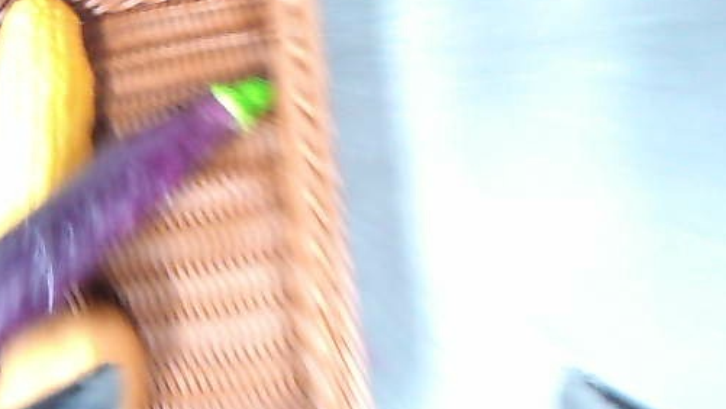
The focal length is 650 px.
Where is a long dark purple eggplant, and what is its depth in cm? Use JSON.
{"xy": [13, 282], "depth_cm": 24.9}
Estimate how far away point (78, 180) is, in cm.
25.6
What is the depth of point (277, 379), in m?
0.32
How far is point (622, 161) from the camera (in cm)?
28.9
